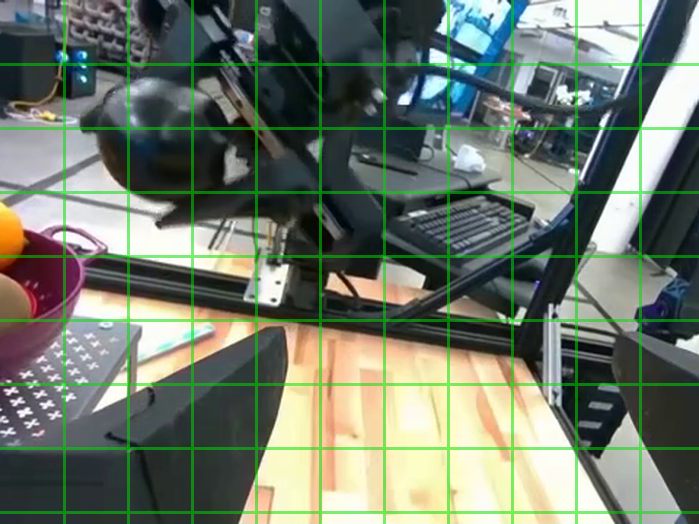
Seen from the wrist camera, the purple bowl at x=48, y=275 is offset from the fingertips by 25 cm to the left.
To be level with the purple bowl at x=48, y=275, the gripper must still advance 19 cm.
